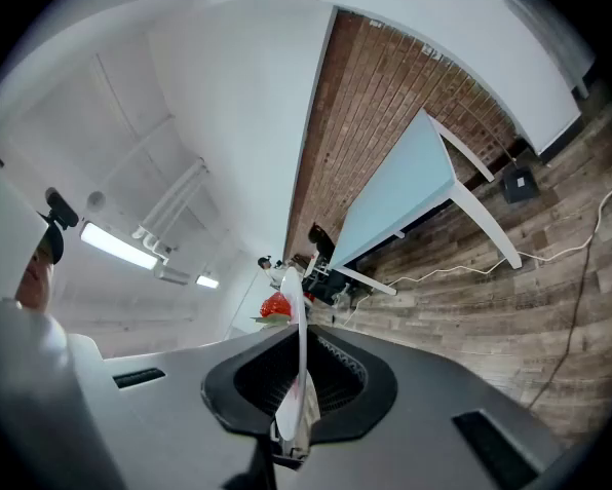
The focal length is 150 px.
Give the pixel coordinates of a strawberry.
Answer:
[274,308]

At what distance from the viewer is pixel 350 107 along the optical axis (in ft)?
2.847

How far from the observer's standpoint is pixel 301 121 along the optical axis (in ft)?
3.250

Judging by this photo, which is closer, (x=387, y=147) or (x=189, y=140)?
(x=387, y=147)

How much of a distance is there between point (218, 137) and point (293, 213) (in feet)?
4.704

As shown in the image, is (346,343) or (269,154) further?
(269,154)

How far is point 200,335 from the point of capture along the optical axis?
13.046ft

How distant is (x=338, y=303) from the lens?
265.1cm

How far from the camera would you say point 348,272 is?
4.573ft

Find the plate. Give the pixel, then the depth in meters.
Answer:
(301, 335), 0.096 meters

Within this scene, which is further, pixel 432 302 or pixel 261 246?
pixel 261 246

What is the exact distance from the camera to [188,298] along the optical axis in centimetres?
353.4

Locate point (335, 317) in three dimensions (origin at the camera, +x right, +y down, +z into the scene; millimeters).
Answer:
(508, 1256, 2489)

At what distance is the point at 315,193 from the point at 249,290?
421.2 cm

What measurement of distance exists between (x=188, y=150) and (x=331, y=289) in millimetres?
2781

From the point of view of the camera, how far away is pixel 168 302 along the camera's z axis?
2801 mm

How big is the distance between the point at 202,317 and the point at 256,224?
3871mm

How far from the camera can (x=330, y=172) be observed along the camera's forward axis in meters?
1.452

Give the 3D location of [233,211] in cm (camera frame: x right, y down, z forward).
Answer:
(-139.9, -66.1, 279.1)
